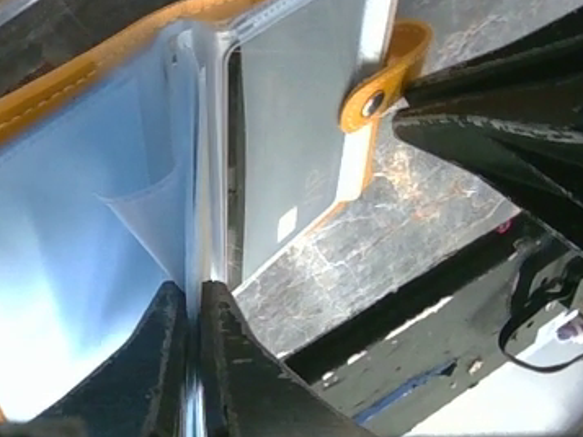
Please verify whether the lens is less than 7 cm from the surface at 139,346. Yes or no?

No

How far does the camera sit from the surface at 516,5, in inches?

About 10.1 in

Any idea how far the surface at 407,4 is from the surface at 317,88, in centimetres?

About 5.1 cm

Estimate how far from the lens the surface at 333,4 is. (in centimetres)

About 18.1 cm

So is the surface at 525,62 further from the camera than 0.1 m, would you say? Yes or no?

Yes

